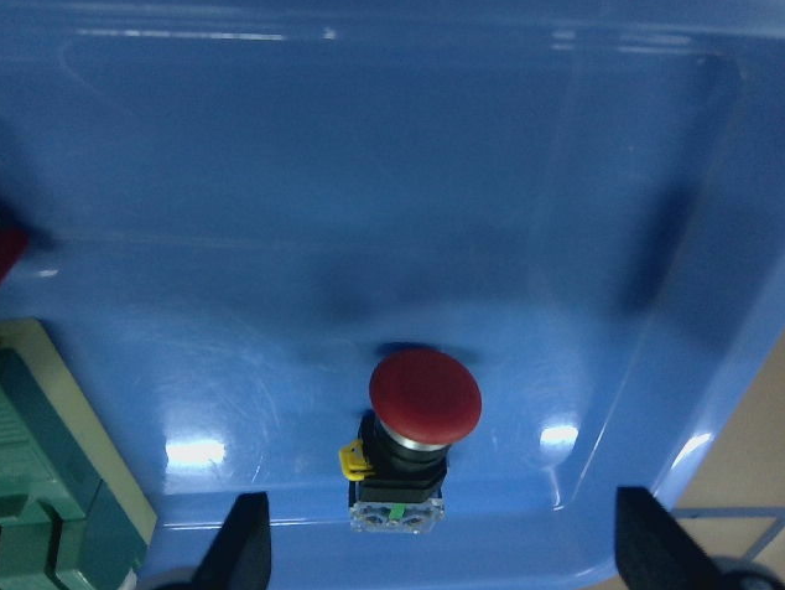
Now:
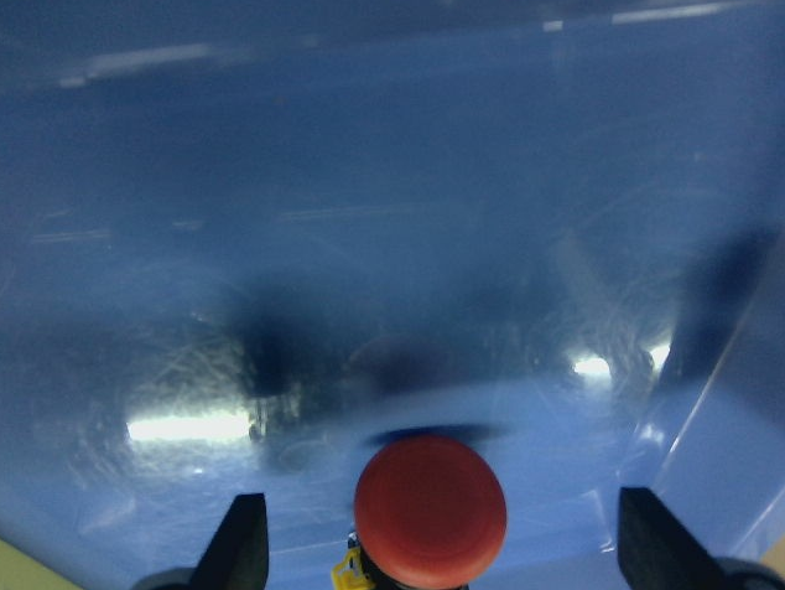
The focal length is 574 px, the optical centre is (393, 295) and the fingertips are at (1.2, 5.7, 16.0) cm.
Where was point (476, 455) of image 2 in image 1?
[464, 367]
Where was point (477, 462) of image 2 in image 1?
[464, 370]
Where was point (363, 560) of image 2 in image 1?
[364, 447]
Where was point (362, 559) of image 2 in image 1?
[363, 447]
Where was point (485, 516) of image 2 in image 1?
[467, 402]
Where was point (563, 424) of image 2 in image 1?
[530, 361]
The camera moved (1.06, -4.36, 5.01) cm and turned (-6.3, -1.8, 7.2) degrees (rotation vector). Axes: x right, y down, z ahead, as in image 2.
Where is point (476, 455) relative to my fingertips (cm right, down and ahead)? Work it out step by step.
In image 1: (464, 367)
Lens distortion: small
Corrected for the turn = (464, 367) rotated by (6.3, 1.8, -7.2) degrees = (486, 293)
Disparity in y = 293 - 455 = -162 px
Pixels from centre = 293 - 295 = -2 px
Depth = (focal length * move down - pixels from centre * move ahead) / disparity = (574 * (-4.36) - (-2) * 5.01) / (-162) = (-2502.64 - (-10.02)) / (-162) = -2492.62 / (-162) = 15.4 cm
Right of the camera = (x - centre x) * depth / focal length = (476 - 393) * 15.4 / 574 = 2.2 cm
Down from the camera = (y - centre y) * depth / focal length = (455 - 295) * 15.4 / 574 = 4.3 cm
From the fingertips = (right, down, depth) - fingertips = (2.2, 4.3, 15.4) - (1.2, 5.7, 16.0) = (1.0, -1.4, -0.6) cm
Would the fingertips close on that exact spot? maybe
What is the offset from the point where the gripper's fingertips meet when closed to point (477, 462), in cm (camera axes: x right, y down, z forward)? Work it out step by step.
In image 1: (464, 370)
Lens distortion: small
Corrected for the turn = (464, 370) rotated by (6.3, 1.8, -7.2) degrees = (487, 296)
Disparity in y = 296 - 462 = -166 px
Pixels from centre = 296 - 295 = 1 px
Depth = (focal length * move down - pixels from centre * move ahead) / disparity = (574 * (-4.36) - 1 * 5.01) / (-166) = (-2502.64 - 5.01) / (-166) = -2507.65 / (-166) = 15.1 cm
Right of the camera = (x - centre x) * depth / focal length = (477 - 393) * 15.1 / 574 = 2.2 cm
Down from the camera = (y - centre y) * depth / focal length = (462 - 295) * 15.1 / 574 = 4.4 cm
From the fingertips = (right, down, depth) - fingertips = (2.2, 4.4, 15.1) - (1.2, 5.7, 16.0) = (1.0, -1.3, -0.9) cm
Would the fingertips close on that exact spot? maybe
